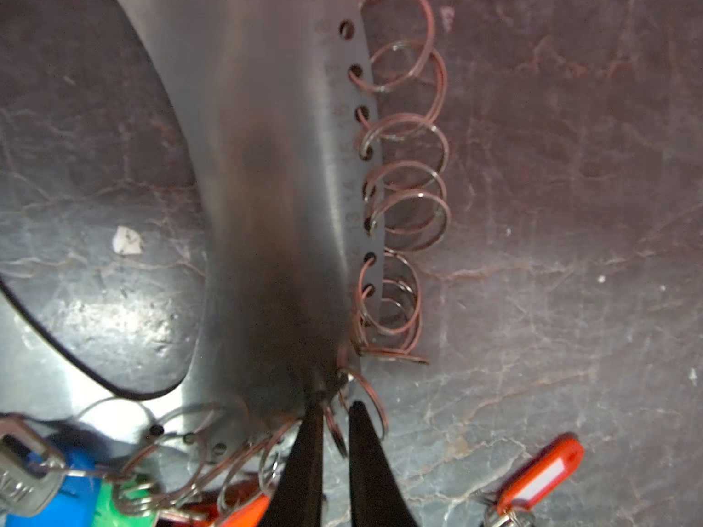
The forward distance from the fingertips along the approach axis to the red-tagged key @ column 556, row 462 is 2.1 cm.
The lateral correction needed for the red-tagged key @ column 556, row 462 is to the right.
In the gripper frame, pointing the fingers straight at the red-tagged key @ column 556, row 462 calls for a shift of 10.3 cm to the right and 5.9 cm down.
